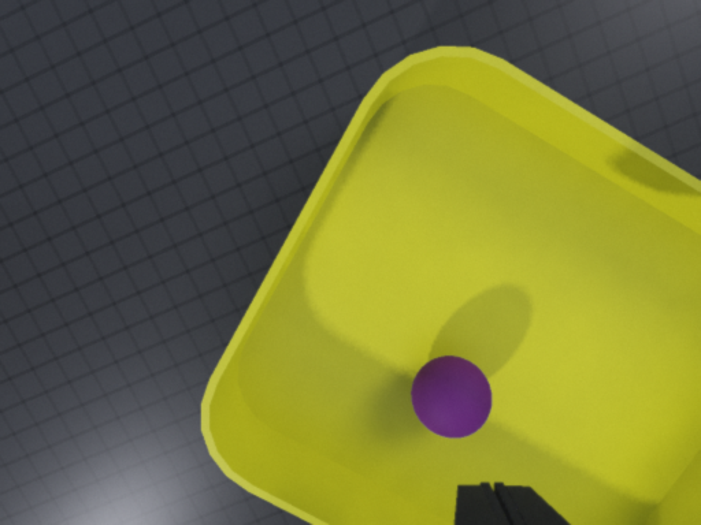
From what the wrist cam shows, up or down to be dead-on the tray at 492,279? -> up
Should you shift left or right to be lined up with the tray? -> right
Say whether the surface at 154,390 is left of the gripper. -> Yes.
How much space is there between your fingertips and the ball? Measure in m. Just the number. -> 0.044
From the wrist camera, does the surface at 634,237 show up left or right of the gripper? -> right
